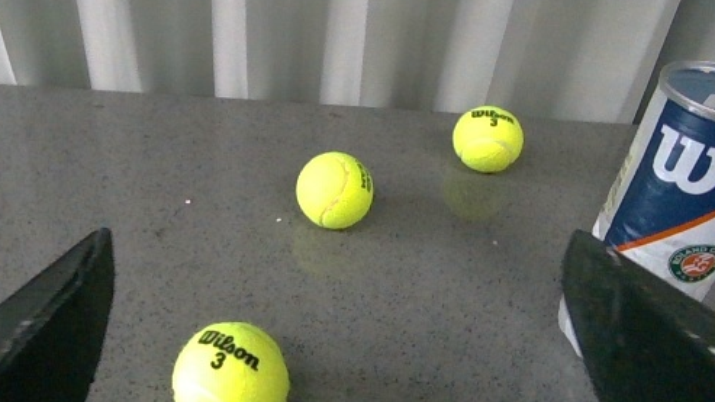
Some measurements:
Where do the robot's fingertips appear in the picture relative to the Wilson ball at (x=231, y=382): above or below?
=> The robot's fingertips appear above the Wilson ball at (x=231, y=382) in the picture.
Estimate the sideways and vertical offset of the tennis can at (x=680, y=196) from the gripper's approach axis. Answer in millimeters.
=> You'd move 210 millimeters right and 118 millimeters down.
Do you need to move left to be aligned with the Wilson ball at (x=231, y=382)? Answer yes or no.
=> Yes.
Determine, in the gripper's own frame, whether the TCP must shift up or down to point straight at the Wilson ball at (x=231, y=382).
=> Move down.
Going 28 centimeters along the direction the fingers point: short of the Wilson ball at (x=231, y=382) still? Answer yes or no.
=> No.
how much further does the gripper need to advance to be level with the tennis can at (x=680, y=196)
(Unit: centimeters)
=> About 17.6 centimeters.
